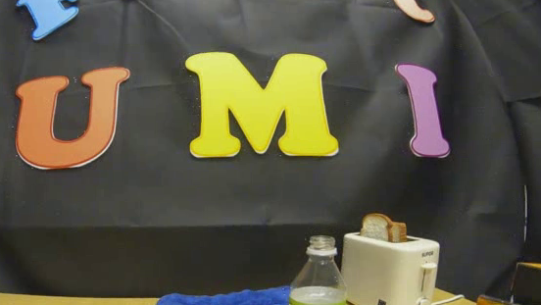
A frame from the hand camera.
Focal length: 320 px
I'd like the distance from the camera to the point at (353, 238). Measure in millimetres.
584 mm
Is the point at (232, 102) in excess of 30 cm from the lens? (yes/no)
yes
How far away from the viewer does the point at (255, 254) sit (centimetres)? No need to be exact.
62 cm
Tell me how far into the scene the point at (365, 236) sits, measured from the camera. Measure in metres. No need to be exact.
0.58 m
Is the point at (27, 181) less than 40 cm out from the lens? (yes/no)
no
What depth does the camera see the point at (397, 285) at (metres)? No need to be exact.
0.44 m
